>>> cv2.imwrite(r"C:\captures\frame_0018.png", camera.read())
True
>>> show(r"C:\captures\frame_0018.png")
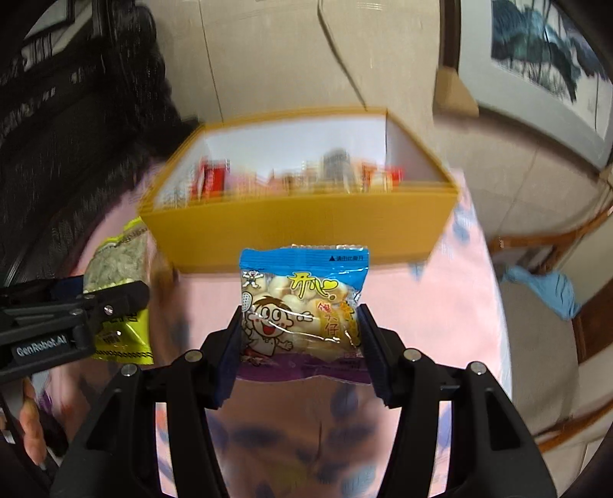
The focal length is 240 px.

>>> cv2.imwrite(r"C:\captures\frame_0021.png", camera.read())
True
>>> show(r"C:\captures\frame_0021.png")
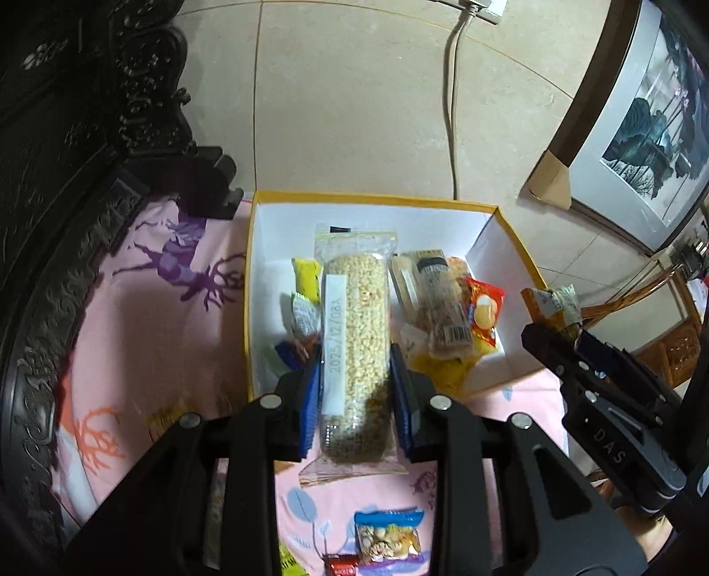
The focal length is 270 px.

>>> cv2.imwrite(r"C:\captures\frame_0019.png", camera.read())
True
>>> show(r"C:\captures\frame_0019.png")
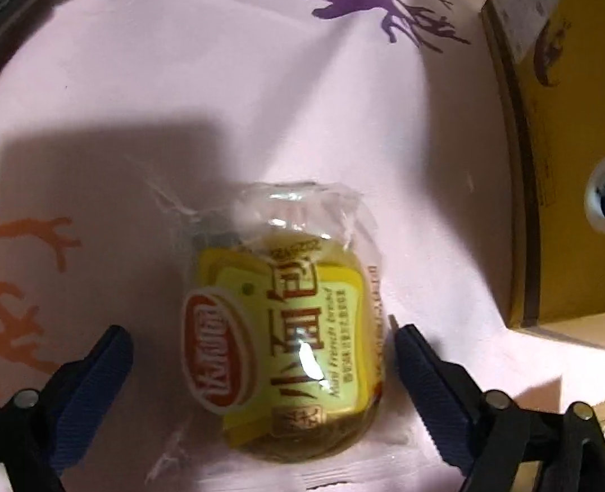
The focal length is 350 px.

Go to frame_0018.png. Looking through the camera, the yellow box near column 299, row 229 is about 22 cm away.
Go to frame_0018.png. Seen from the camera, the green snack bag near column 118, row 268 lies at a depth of 12 cm.
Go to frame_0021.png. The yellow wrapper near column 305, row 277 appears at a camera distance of 34 cm.
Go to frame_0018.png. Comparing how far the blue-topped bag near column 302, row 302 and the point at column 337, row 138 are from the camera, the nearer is the blue-topped bag near column 302, row 302.
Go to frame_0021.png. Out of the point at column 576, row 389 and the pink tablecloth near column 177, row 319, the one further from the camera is the pink tablecloth near column 177, row 319.
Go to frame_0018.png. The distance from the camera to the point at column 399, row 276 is 26 cm.
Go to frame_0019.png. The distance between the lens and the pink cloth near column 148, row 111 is 14 cm.
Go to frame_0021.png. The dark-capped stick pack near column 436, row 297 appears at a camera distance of 33 cm.
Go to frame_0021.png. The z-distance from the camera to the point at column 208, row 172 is 32 cm.
